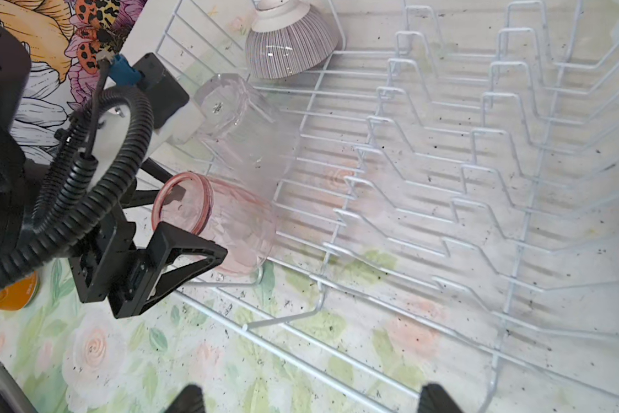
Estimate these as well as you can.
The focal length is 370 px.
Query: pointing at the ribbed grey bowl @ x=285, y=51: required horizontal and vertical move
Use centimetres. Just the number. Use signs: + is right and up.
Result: (-2.1, 3.6)
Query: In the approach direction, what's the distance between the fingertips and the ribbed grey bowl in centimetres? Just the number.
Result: 35.3
